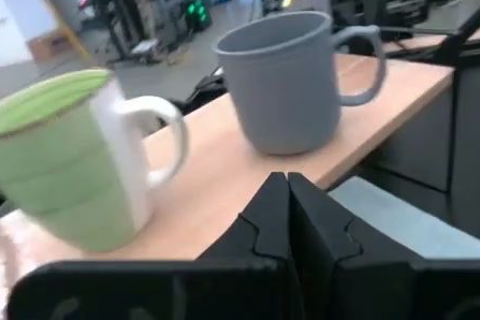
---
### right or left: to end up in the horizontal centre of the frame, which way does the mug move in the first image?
right

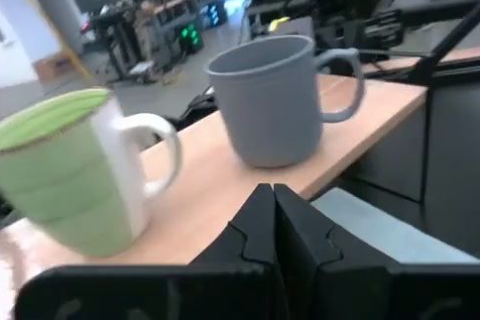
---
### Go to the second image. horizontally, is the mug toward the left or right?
left

